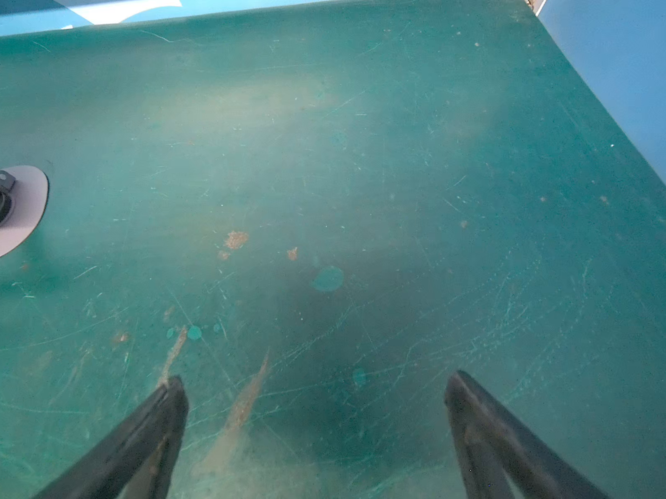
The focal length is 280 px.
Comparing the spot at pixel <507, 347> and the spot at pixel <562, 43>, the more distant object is the spot at pixel <562, 43>.
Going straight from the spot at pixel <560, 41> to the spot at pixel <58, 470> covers 48.1 cm.
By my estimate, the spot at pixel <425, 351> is 16.3 cm from the camera.
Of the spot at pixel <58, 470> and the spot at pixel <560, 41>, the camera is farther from the spot at pixel <560, 41>.
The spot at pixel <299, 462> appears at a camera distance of 14.2 cm.
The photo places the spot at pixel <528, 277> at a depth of 18.0 cm.
